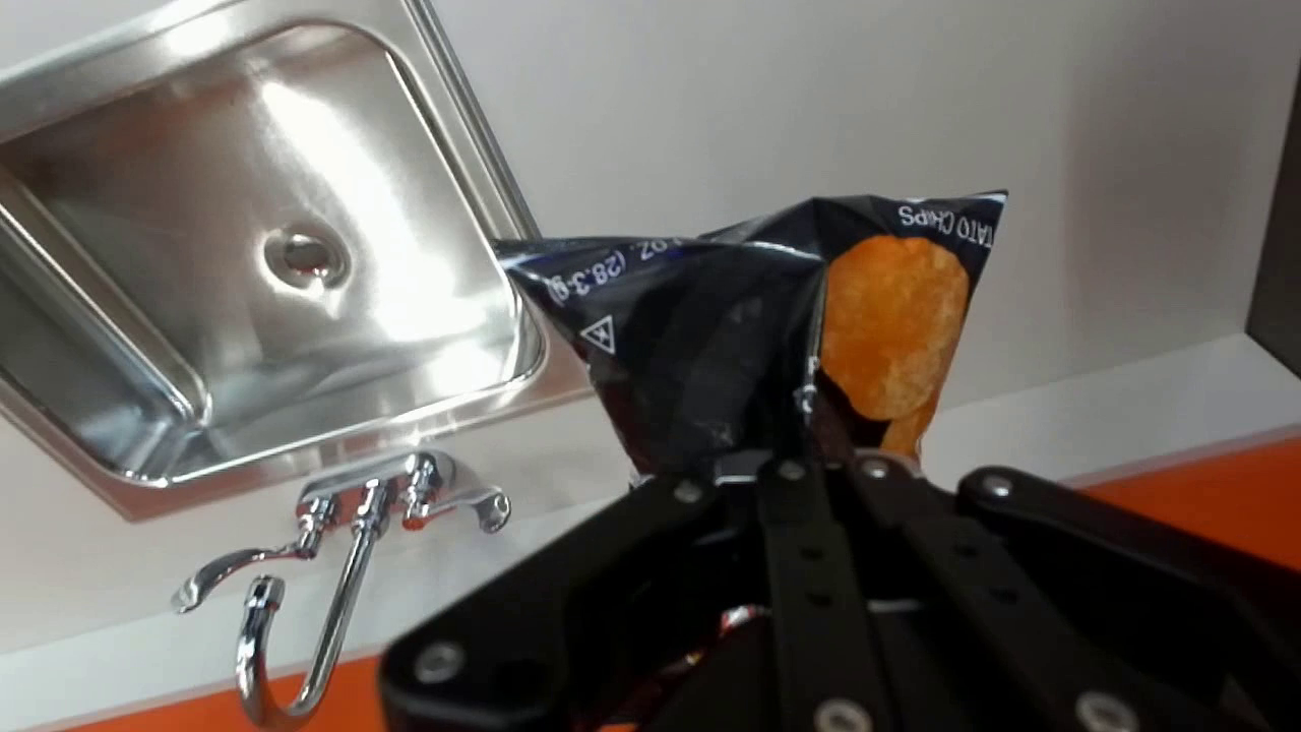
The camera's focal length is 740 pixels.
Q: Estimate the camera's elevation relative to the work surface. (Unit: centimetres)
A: 48.7 centimetres
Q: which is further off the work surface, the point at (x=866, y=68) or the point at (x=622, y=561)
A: the point at (x=622, y=561)
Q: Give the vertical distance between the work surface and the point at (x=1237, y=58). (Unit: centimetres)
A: 0.0 centimetres
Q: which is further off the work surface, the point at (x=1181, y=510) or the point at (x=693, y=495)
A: the point at (x=693, y=495)
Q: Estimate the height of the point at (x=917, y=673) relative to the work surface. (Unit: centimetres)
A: 44.4 centimetres
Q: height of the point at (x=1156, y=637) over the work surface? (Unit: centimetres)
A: 43.3 centimetres
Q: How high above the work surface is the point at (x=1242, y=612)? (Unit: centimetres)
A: 43.8 centimetres
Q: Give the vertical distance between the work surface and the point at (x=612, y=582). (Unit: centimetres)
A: 42.5 centimetres
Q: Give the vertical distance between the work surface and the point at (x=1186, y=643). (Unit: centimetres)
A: 43.6 centimetres
